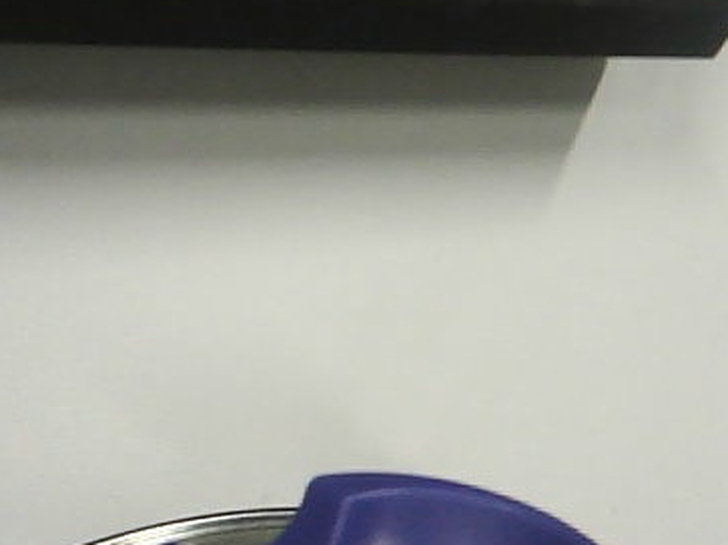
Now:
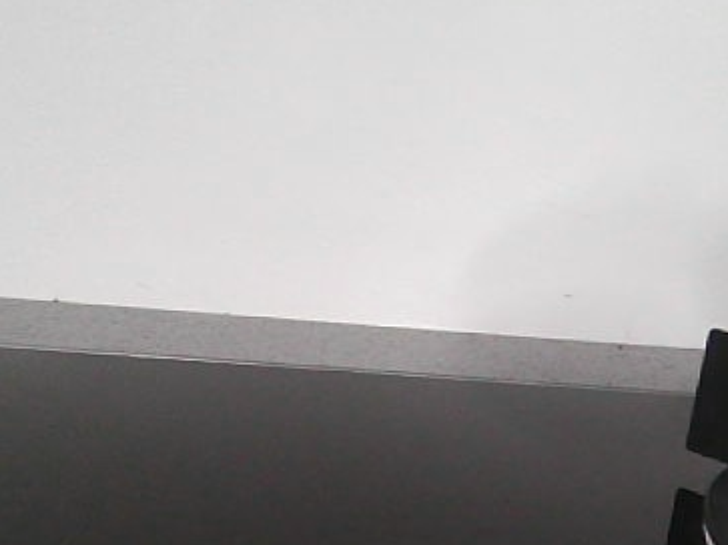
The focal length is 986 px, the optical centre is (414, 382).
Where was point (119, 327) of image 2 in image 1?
out of view
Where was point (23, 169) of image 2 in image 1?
out of view
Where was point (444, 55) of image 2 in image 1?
out of view
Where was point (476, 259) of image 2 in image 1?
out of view
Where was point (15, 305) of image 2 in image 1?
out of view
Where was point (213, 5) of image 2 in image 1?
out of view
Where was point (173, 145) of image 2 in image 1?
out of view
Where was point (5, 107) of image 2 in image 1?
out of view
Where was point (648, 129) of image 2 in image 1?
out of view
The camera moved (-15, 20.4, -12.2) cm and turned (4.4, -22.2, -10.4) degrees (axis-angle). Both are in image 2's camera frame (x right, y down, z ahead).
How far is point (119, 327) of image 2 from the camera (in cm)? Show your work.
Same point in image 1: out of view, so can't triangulate
Depth ≈ 51.8 cm
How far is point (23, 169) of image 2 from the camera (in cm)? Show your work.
Same point in image 1: out of view, so can't triangulate
Depth ≈ 52.8 cm
